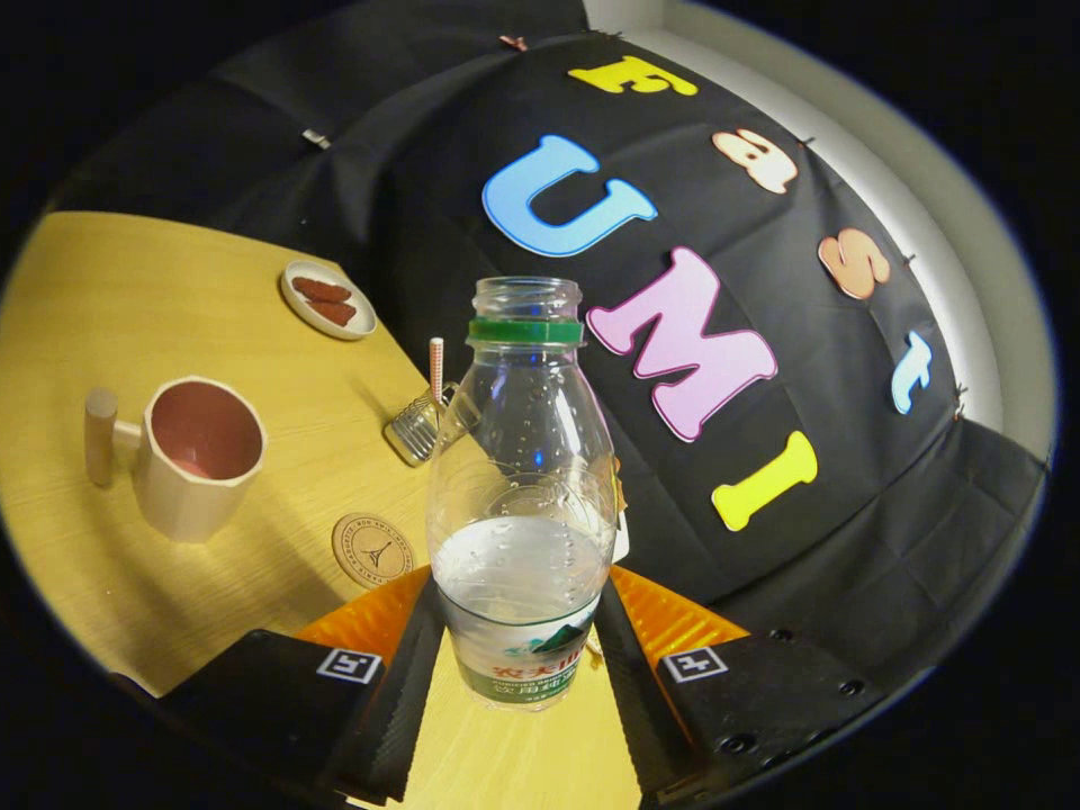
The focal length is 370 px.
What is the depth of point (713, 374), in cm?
64.0
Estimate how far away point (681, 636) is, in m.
0.08
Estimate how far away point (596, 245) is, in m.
0.63
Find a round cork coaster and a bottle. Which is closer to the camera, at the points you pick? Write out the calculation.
Round cork coaster: pixel (371, 547), depth ≈ 26.9 cm
Bottle: pixel (521, 465), depth ≈ 9.3 cm
Depths: 9.3 < 26.9
Closer: bottle
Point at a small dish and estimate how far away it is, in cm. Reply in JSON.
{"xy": [302, 268], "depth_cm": 55.3}
